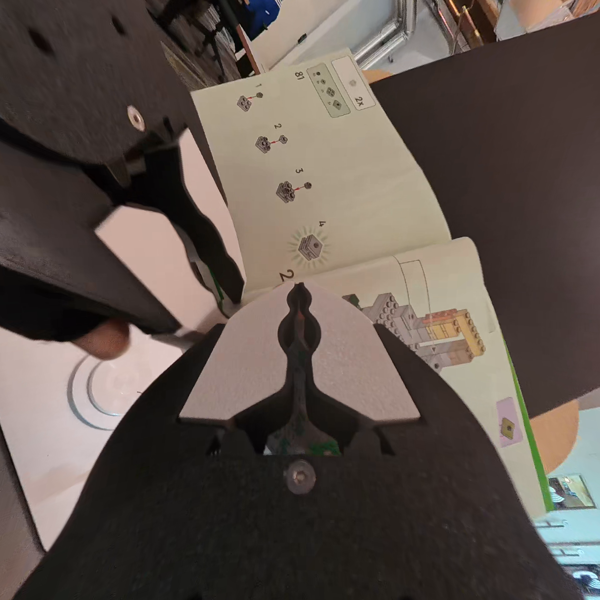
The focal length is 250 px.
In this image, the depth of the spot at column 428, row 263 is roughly 159 mm.
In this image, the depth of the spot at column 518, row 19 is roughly 2104 mm.
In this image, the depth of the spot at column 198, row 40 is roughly 3086 mm.
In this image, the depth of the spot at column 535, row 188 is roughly 196 mm.
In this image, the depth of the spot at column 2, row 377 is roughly 195 mm.
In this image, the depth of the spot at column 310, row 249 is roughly 177 mm.
